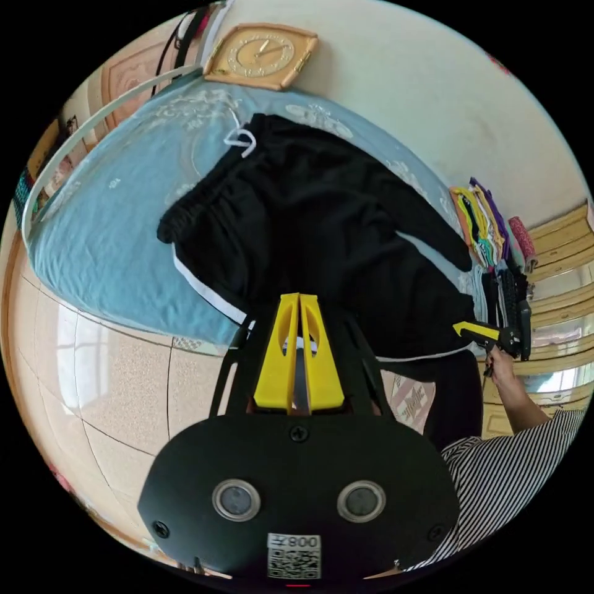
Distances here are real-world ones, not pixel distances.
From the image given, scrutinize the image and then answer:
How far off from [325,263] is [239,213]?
0.14 m

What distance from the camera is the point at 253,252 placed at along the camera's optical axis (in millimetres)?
196

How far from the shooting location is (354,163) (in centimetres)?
34.7

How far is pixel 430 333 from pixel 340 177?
0.40 metres

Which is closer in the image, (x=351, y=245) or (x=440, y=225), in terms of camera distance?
(x=351, y=245)

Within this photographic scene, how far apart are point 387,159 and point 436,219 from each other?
0.900ft

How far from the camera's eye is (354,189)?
1.054 feet

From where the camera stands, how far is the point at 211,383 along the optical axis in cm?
64.3

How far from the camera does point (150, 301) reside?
0.17m

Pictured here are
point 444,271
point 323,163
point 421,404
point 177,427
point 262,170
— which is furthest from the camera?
point 421,404

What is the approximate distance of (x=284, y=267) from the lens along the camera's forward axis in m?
0.22

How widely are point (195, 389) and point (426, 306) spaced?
861mm

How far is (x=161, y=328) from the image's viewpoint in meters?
0.19

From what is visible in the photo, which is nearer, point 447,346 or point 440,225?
point 447,346

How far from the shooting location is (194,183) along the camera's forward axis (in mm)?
209

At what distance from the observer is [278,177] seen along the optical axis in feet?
0.82

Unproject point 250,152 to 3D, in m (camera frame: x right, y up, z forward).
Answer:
(-0.085, 0.260, 0.229)

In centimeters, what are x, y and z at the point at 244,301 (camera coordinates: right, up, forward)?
(-6.1, 0.1, 18.9)

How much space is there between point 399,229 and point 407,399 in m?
1.15

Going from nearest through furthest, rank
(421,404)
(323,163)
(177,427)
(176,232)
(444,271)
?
(176,232)
(323,163)
(444,271)
(177,427)
(421,404)

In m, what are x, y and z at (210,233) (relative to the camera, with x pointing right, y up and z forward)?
(-0.106, 0.082, 0.183)

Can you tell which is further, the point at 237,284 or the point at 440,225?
the point at 440,225

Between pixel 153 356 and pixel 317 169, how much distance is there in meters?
0.86
